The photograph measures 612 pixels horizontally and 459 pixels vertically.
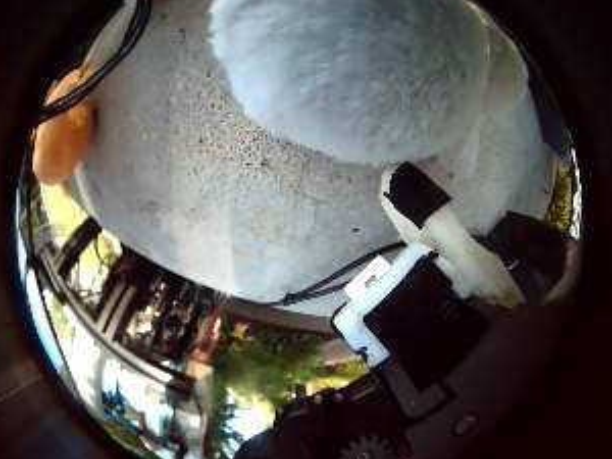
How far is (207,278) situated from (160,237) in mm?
82

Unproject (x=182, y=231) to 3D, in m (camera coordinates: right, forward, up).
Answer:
(-0.122, 0.128, -0.004)

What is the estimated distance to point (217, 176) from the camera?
95 millimetres

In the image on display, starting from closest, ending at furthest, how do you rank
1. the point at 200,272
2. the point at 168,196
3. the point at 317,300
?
the point at 168,196 < the point at 200,272 < the point at 317,300

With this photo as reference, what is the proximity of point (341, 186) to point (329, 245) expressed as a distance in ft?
0.186

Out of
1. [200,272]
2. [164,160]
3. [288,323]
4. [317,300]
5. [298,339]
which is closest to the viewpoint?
[164,160]

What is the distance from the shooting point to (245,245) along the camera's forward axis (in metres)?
0.139

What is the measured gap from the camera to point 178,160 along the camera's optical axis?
0.276 ft

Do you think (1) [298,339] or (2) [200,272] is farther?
(1) [298,339]

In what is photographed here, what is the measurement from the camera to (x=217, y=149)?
0.083 meters

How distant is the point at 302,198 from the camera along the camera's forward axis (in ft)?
0.356

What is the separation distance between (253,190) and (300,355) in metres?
2.320

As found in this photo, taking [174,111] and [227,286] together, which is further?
[227,286]

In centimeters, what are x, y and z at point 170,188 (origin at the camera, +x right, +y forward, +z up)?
(-11.1, 9.8, 3.2)

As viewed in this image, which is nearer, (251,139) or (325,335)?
(251,139)

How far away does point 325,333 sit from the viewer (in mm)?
1893

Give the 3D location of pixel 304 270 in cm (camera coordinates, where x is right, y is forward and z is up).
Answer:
(-0.1, 16.2, -4.3)

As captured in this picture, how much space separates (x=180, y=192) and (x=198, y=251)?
0.073m

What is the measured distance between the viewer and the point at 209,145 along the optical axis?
0.081 metres

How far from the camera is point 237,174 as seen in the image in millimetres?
95

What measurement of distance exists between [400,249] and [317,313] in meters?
0.181

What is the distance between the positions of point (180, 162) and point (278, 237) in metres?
0.098

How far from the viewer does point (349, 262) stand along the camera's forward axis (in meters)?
0.154
